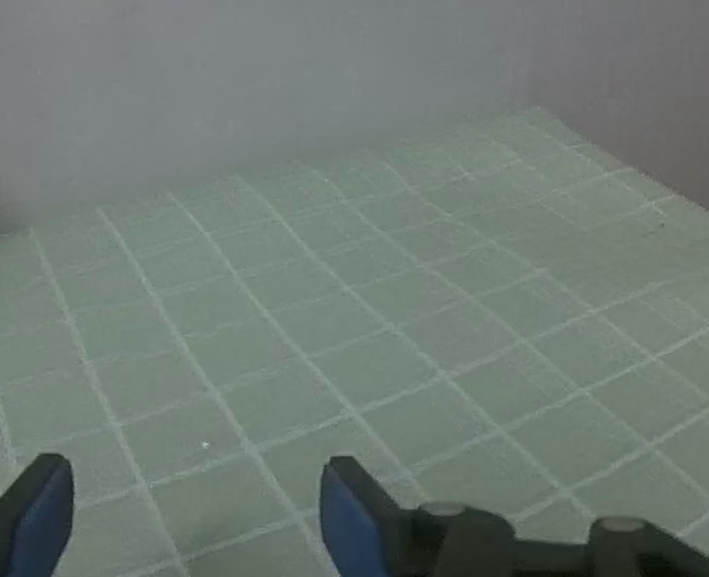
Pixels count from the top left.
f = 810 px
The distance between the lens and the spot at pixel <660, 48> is twenty-three inches.
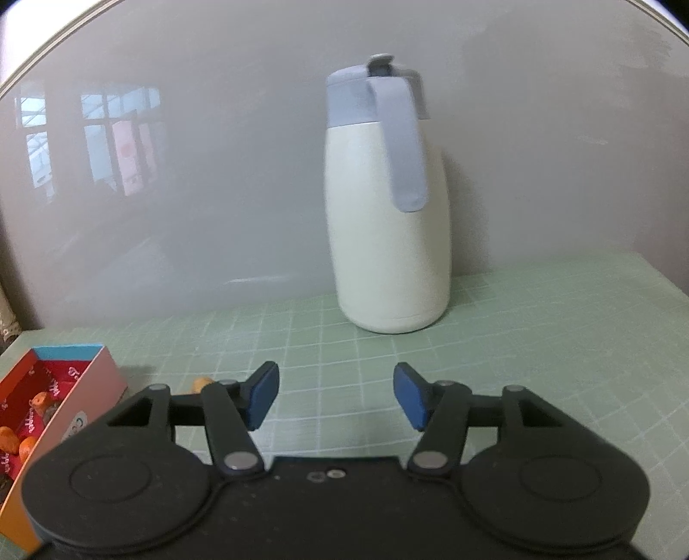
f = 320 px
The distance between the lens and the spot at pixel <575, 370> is nine inches.
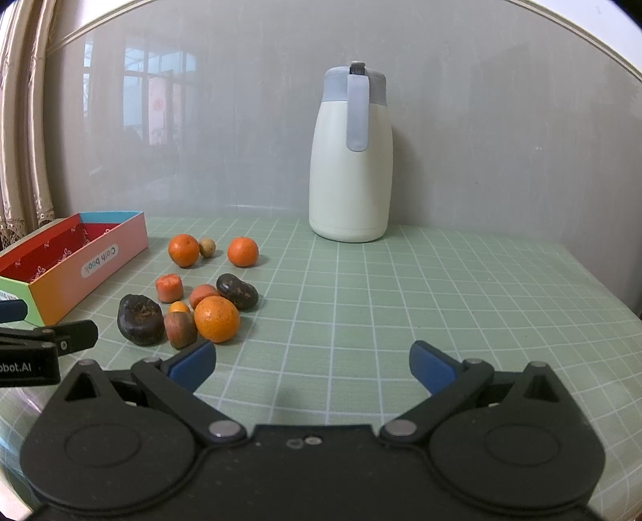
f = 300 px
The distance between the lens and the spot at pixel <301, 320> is eleven inches.
